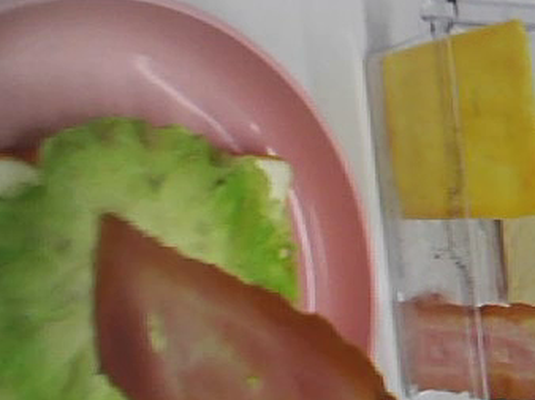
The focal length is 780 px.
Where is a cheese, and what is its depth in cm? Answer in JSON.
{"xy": [483, 173], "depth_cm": 33.5}
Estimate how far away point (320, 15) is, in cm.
34.7
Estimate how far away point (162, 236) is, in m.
0.249
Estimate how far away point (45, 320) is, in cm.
21.9
